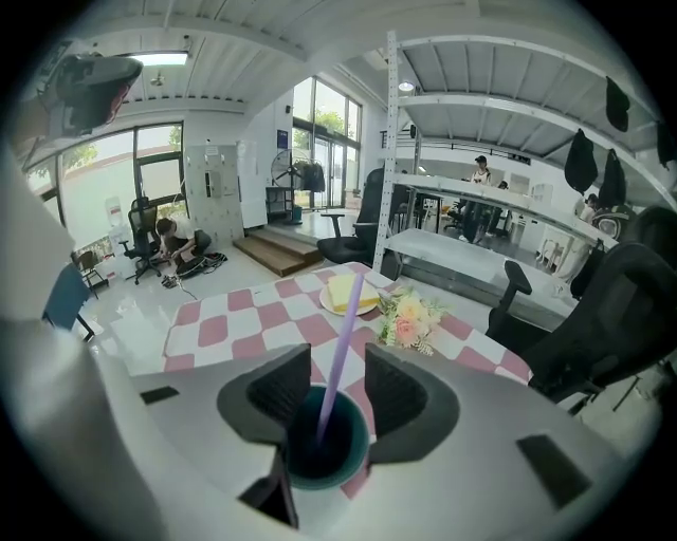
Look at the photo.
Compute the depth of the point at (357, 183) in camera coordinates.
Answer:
218.7 in
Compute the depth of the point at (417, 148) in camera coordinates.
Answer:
39.0 in
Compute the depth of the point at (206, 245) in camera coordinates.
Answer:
72.2 in
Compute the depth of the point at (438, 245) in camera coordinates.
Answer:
35.3 in
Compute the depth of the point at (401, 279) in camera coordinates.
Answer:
55.7 in
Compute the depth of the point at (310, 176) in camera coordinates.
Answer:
140.3 in
